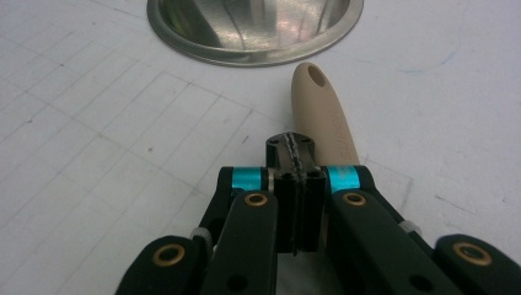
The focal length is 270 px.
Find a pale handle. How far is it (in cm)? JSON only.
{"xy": [321, 122], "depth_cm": 9.5}
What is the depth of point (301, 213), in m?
0.074
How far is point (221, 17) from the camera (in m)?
0.165
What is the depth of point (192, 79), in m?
0.146
